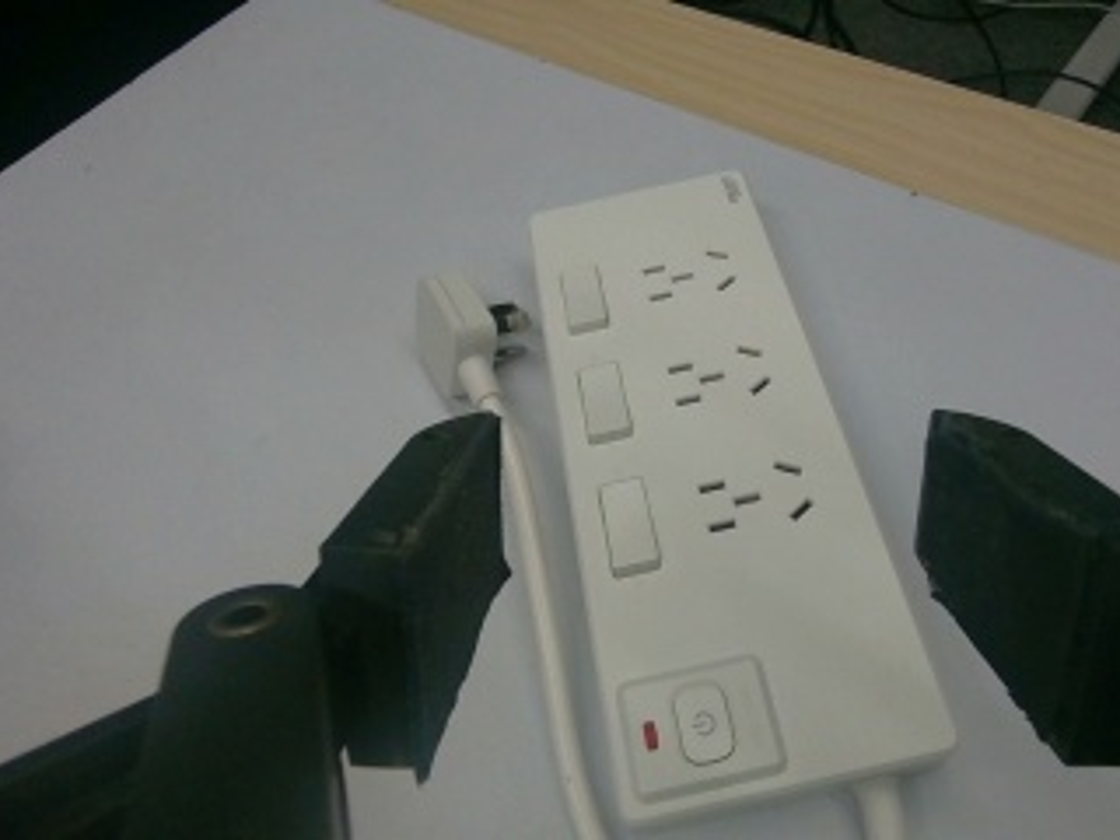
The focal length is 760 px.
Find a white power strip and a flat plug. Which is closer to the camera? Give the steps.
White power strip: pixel (726, 509), depth ≈ 22.0 cm
Flat plug: pixel (453, 330), depth ≈ 25.4 cm
Compare the depths: 22.0 < 25.4
Closer to the camera: white power strip
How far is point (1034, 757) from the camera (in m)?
0.199
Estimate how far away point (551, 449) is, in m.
0.266
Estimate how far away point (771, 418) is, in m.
0.234
